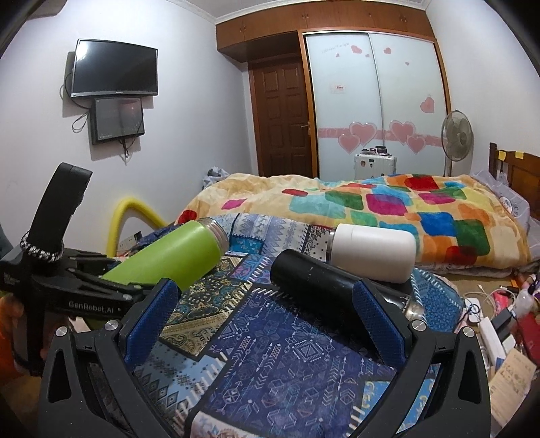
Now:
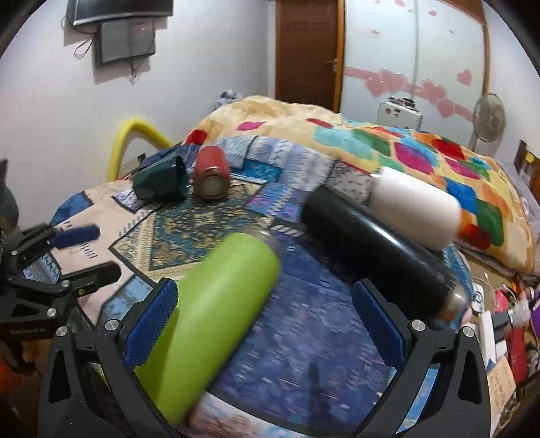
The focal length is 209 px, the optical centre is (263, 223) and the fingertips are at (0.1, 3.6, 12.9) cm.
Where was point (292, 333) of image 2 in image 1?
[270, 365]
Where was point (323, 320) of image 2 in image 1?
[296, 354]
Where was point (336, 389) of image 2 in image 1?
[312, 407]
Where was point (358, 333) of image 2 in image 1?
[328, 361]
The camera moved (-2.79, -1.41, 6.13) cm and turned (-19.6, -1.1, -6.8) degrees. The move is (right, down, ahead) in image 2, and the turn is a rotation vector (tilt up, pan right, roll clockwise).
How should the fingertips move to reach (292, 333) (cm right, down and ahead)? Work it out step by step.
Same point in image 1: (270, 365)
Lens distortion: too large to triangulate
Depth by eye ≈ 16.2 cm
Right of the camera ≈ 2.5 cm
Down from the camera ≈ 9.5 cm
Offset = (right, down, depth) − fingertips = (2.5, 9.5, 16.2) − (0.1, 3.6, 12.9) = (2.4, 5.9, 3.3) cm
Between the fingers? no
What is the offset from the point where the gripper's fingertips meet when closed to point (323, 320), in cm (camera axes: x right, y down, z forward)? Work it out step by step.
Same point in image 1: (296, 354)
Lens distortion: too large to triangulate
Depth by eye ≈ 17.1 cm
Right of the camera ≈ 5.4 cm
Down from the camera ≈ 8.8 cm
Offset = (right, down, depth) − fingertips = (5.4, 8.8, 17.1) − (0.1, 3.6, 12.9) = (5.3, 5.2, 4.2) cm
Between the fingers? no
